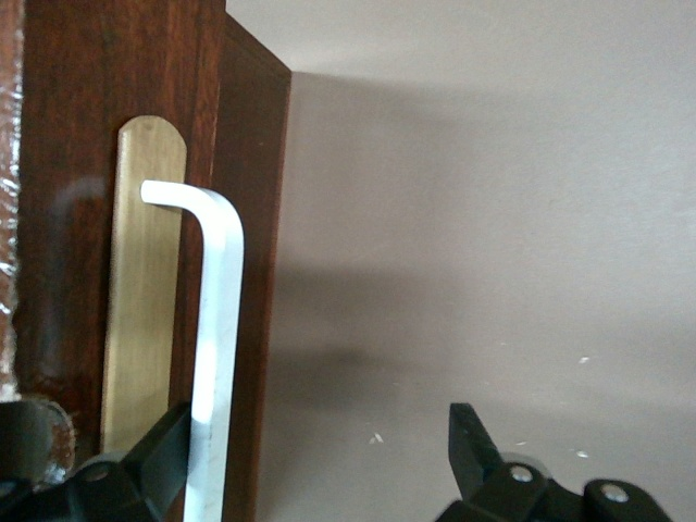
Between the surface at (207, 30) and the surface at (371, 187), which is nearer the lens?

surface at (207, 30)

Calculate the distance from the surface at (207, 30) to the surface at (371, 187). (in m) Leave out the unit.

0.136

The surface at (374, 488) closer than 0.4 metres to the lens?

Yes.

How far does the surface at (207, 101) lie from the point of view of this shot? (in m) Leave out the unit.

0.163

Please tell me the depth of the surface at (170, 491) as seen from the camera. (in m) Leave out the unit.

0.126

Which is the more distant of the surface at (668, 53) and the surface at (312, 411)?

surface at (312, 411)

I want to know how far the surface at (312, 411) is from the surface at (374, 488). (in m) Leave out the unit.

0.065

